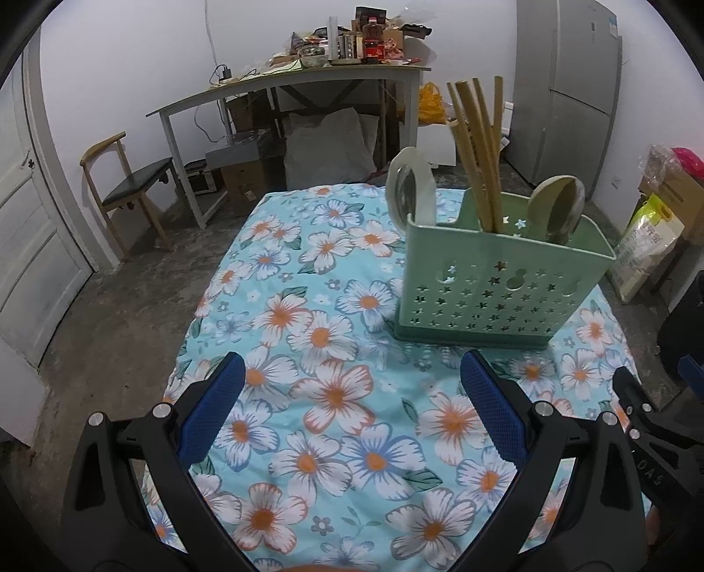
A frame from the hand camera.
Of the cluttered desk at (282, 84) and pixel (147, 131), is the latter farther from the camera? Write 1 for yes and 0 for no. 1
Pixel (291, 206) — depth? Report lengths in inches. 17.1 inches
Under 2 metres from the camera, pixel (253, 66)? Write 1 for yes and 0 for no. 1
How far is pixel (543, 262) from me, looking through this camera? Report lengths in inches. 6.4 inches
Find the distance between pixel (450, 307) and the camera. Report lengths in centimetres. 22.2 centimetres
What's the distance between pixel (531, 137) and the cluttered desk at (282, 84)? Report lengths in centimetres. 164.6 centimetres
